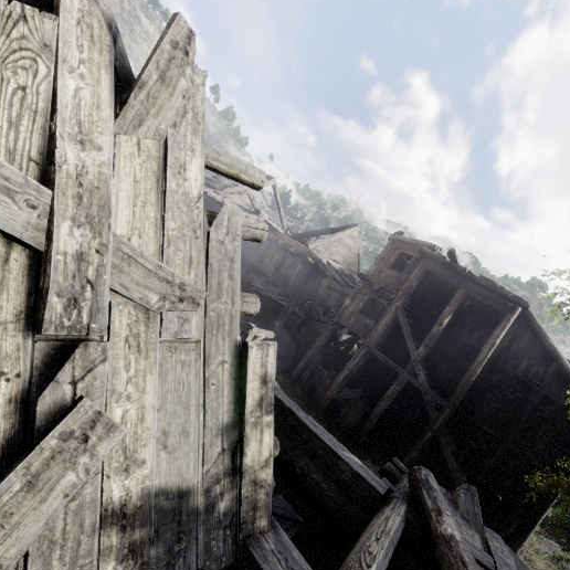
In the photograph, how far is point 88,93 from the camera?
9.07 ft

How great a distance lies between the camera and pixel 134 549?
8.12 feet

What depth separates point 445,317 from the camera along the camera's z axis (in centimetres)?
1594

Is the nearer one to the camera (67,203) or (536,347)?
(67,203)

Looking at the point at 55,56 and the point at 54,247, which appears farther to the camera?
the point at 55,56

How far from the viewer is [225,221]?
137 inches

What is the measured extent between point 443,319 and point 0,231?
54.4ft

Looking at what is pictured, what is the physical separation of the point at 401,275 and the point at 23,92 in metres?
17.0

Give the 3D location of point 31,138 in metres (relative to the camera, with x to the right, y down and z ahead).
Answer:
(-1.63, -0.93, 2.48)

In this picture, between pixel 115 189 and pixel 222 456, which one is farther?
pixel 222 456

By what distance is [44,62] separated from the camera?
2600 millimetres

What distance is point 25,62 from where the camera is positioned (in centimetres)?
252

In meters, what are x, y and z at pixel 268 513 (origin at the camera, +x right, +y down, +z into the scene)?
(-0.15, 2.24, 3.32)

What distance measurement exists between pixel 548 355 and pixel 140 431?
18.5 metres

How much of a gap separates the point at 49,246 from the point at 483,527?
823 centimetres

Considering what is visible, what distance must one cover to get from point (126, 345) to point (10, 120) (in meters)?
1.58

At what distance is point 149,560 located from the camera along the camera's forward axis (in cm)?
254

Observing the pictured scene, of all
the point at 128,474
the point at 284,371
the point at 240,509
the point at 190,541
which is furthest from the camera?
the point at 284,371

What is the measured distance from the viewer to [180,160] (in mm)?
3229

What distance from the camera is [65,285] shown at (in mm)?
2380

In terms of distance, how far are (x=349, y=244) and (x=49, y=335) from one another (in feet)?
78.9

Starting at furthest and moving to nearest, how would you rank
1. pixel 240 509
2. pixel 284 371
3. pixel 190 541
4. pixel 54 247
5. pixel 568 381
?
1. pixel 284 371
2. pixel 568 381
3. pixel 240 509
4. pixel 190 541
5. pixel 54 247

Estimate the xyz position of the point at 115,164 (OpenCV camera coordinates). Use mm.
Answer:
(-1275, -904, 2857)
